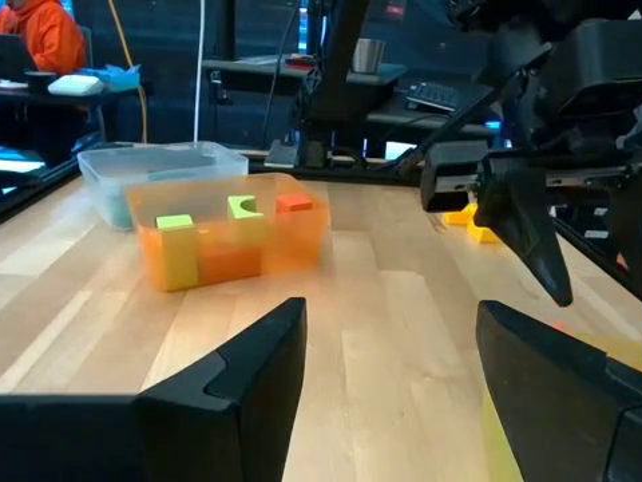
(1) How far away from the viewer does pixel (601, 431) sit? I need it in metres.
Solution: 0.060 m
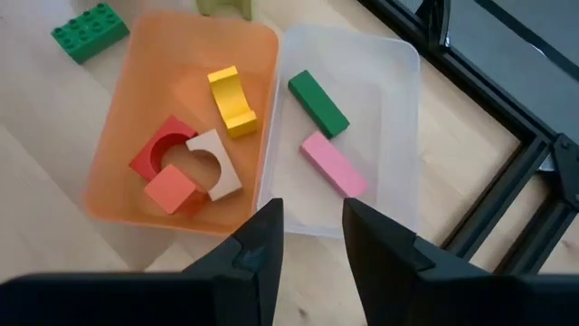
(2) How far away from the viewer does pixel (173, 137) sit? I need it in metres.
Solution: 0.278 m
